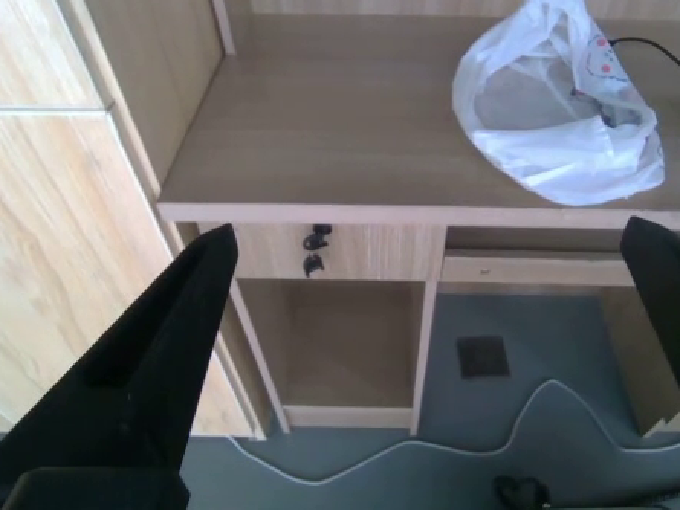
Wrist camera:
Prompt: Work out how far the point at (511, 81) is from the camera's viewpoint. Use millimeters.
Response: ~670 millimeters

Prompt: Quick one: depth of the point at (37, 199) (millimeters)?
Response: ~554 millimeters

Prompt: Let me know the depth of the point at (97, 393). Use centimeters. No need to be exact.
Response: ~8 centimeters

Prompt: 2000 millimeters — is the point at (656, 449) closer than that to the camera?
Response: yes

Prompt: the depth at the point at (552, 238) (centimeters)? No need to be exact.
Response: ~60 centimeters

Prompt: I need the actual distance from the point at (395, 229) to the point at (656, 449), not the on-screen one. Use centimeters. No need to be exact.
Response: ~83 centimeters

